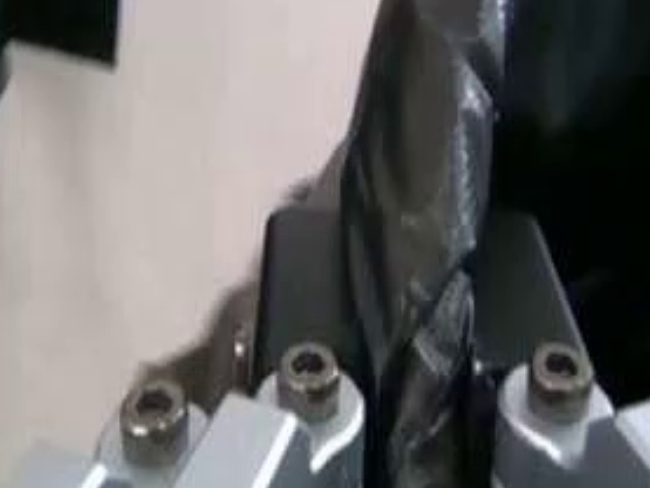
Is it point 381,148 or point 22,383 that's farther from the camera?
point 22,383
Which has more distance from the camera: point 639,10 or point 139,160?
point 139,160
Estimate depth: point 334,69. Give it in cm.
62.4cm
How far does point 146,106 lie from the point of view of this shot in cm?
51.3cm
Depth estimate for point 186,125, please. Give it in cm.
54.0cm
